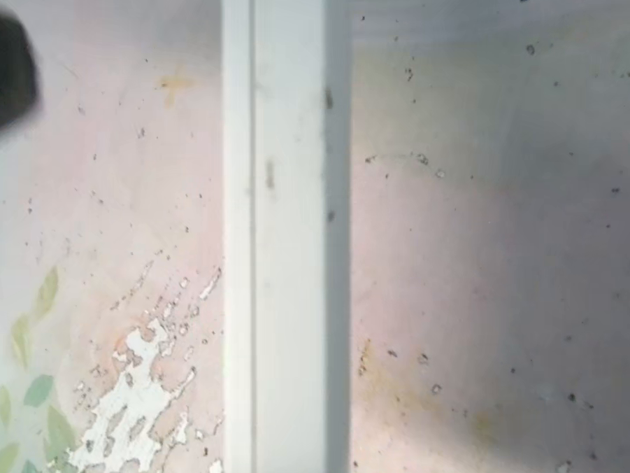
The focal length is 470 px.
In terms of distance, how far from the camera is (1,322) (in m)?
0.284

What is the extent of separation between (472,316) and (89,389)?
7.74 inches

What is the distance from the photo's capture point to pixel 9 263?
0.292m

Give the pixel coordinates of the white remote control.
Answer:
[287, 227]

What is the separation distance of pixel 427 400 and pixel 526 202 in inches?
2.84

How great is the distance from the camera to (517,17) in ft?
0.609

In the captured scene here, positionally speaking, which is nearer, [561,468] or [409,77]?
[561,468]

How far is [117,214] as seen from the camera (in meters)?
0.257

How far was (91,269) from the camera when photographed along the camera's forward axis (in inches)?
10.11

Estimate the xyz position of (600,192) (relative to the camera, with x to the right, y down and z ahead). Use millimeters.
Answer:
(90, -12, 160)

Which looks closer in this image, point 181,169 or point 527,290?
point 527,290

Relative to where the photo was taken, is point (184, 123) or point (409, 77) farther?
point (184, 123)

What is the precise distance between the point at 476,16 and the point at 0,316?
11.93 inches

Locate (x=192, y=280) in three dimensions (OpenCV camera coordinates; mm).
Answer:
(-59, 21, 224)

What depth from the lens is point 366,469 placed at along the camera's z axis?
168 mm

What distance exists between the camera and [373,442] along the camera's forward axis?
0.169 meters

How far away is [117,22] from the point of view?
292 millimetres

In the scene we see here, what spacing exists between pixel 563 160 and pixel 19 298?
0.967 ft
